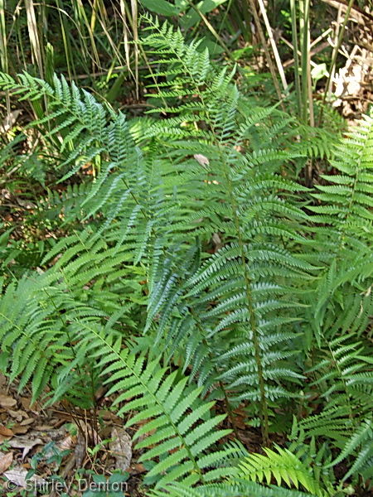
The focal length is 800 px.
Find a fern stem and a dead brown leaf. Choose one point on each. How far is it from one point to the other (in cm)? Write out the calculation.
Fern stem: at (250, 312), depth ≈ 142.4 cm
Dead brown leaf: at (121, 448), depth ≈ 158.4 cm
Offset across the image ≈ 37.0 cm
Depth offset = 158.4 − 142.4 = 16.0 cm
Straight-line distance = √(offset across the image² + depth offset²) = √(37.0² + 16.0²) = 40.3 cm
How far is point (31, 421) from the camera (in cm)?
165.4
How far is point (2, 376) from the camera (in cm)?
174.6
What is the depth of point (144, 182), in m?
1.43
